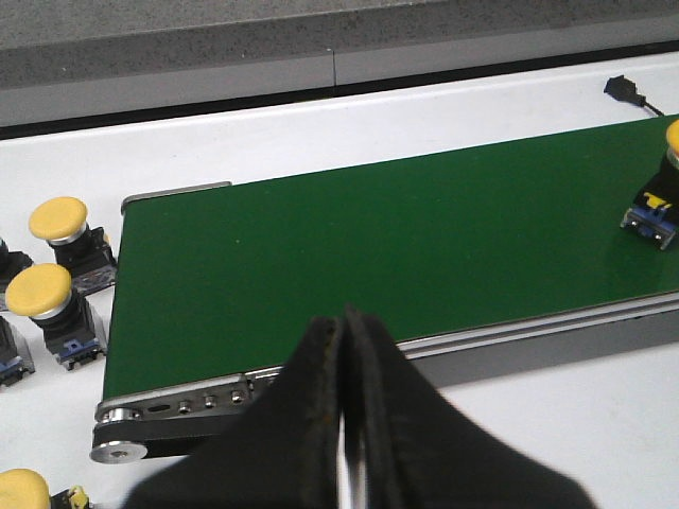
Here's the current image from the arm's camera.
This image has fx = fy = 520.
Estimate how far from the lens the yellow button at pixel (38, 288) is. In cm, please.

Depth: 32.1 cm.

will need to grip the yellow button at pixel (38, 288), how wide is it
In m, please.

The yellow button at pixel (38, 288): about 0.038 m.

